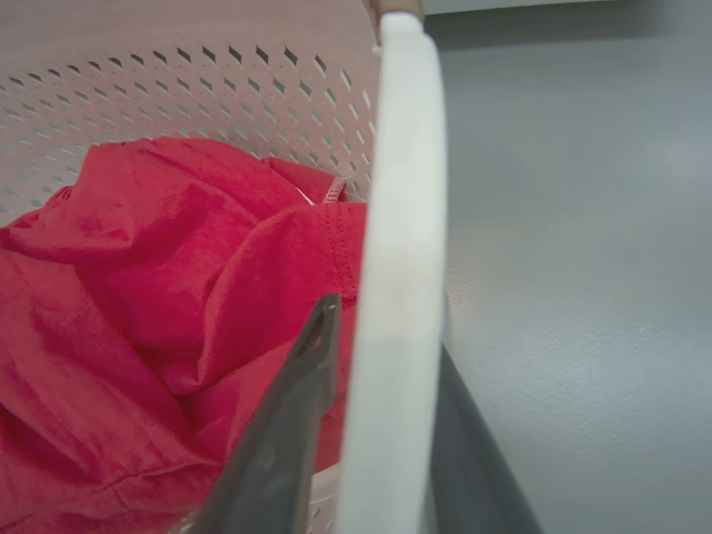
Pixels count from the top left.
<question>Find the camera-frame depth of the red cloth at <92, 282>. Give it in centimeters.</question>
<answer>The depth is 17.1 cm.</answer>
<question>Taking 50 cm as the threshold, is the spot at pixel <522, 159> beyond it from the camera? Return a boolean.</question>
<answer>false</answer>
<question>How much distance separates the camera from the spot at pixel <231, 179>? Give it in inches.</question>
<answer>Somewhere near 7.2 in.</answer>
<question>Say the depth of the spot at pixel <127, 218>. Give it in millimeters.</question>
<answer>Somewhere near 173 mm.</answer>
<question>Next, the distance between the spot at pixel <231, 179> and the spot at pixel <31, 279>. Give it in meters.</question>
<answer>Around 0.093 m, point to point.</answer>
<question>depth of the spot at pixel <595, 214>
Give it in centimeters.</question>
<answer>I'd say 19.0 cm.</answer>
